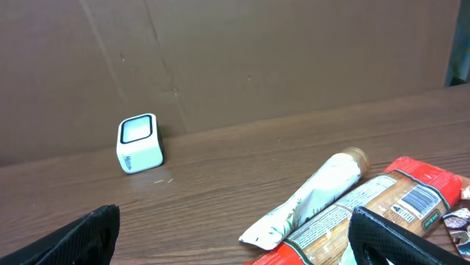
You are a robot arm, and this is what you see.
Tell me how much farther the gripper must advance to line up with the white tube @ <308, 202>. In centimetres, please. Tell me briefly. Still 15.6 cm.
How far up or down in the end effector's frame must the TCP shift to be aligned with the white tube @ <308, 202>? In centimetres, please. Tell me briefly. Go 12.8 cm down.
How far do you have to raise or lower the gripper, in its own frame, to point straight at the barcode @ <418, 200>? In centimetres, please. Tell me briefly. The gripper should go 11.2 cm down.
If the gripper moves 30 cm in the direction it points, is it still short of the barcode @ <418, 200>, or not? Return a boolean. false
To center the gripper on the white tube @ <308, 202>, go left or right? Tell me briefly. The answer is right.
